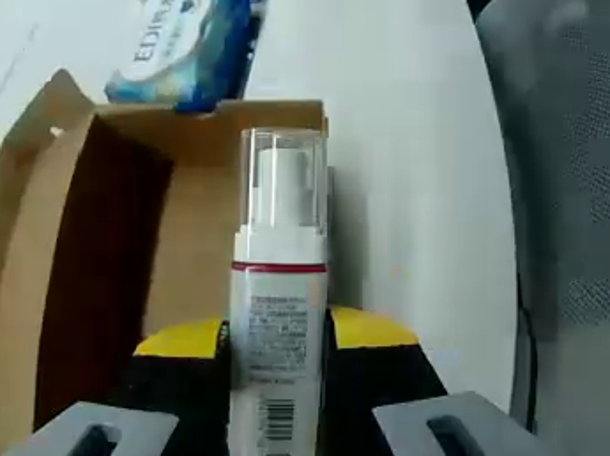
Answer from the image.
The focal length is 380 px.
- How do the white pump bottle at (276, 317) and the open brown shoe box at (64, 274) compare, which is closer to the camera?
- Of the white pump bottle at (276, 317) and the open brown shoe box at (64, 274), the shallower in depth is the white pump bottle.
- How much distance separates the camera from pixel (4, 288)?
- The distance between the camera and pixel (4, 288) comes out to 252mm.
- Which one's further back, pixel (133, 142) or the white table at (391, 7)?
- In this photo, of pixel (133, 142) and the white table at (391, 7), the more distant one is the white table at (391, 7).
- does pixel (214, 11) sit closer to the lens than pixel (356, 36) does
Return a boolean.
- True
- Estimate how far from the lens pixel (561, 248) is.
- The camera is separated from pixel (561, 248) by 249mm.
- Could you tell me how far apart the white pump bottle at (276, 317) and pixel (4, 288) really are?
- The real-world distance between the white pump bottle at (276, 317) and pixel (4, 288) is approximately 296mm.
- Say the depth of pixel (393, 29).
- Measured from the camera, pixel (393, 29) is 328mm away.
